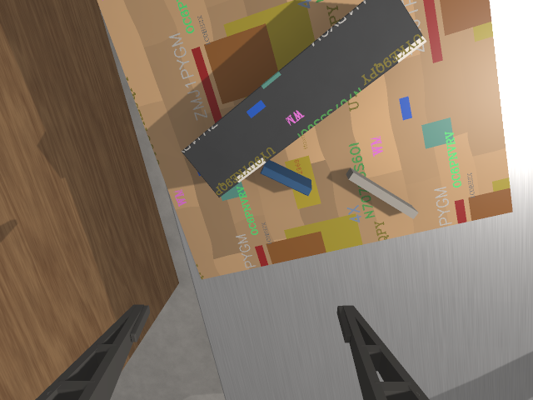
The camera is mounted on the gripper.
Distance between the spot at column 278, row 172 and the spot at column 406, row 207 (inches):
5.2
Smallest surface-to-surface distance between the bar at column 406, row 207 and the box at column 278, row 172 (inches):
1.4
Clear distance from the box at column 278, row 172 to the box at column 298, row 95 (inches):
0.2
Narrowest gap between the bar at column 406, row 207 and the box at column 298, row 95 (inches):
2.5
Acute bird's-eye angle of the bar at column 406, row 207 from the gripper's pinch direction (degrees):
30
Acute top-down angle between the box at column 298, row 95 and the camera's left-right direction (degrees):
38
